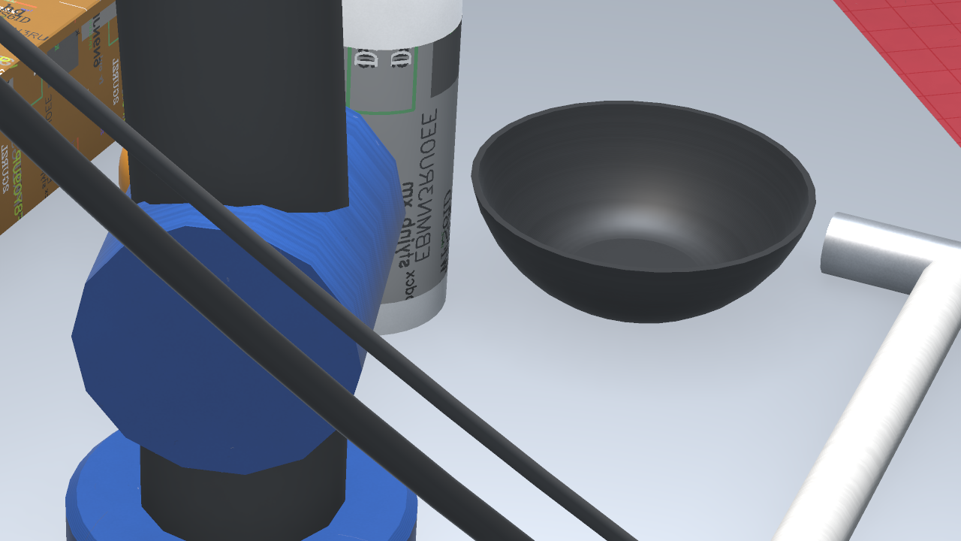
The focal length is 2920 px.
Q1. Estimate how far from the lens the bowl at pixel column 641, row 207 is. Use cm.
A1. 126.1 cm.

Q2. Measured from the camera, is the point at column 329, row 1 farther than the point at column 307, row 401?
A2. Yes.

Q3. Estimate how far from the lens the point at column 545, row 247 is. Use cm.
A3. 115.4 cm.

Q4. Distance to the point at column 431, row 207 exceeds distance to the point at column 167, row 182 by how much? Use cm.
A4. 59.5 cm.

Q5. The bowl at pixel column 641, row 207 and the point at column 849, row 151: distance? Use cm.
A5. 12.8 cm.

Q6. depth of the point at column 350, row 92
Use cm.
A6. 112.4 cm.

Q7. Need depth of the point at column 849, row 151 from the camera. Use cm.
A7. 133.7 cm.

